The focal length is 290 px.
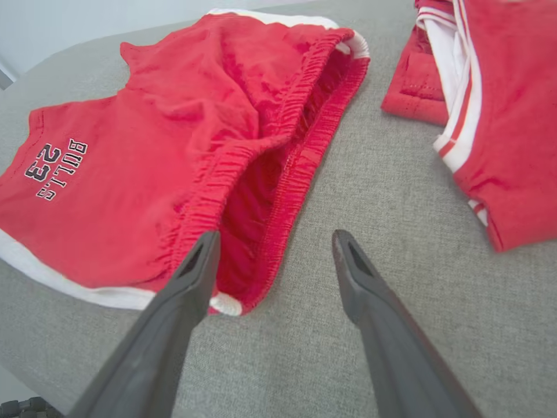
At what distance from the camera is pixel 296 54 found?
200 mm

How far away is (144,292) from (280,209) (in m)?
0.089

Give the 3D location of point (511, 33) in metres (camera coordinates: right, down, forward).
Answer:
(0.138, -0.104, 0.158)

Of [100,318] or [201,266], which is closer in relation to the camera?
[201,266]

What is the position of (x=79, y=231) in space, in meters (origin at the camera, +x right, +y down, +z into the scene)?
(-0.141, 0.016, 0.201)

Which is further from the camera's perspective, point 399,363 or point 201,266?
point 201,266

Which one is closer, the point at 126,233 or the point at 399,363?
the point at 399,363

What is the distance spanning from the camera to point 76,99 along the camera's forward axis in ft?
1.015

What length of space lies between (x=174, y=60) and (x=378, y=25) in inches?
7.67

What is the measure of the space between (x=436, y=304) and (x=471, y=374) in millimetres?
28

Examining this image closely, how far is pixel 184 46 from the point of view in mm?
297

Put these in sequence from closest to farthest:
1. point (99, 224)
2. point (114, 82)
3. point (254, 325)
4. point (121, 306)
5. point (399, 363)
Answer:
point (399, 363) < point (254, 325) < point (121, 306) < point (99, 224) < point (114, 82)

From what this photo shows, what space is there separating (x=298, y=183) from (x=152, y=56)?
0.240 m

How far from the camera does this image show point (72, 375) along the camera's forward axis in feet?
0.542

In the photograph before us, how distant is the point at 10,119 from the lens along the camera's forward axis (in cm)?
34.9

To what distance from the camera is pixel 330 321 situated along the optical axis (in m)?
0.129

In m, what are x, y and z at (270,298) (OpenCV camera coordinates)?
(-0.004, 0.044, 0.141)

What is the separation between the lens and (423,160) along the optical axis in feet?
0.504

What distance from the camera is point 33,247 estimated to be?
20.6cm

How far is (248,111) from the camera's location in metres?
0.178

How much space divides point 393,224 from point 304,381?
8.4cm

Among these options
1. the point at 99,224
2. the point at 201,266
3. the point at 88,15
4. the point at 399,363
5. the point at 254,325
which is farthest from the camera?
the point at 88,15

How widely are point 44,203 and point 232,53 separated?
198mm
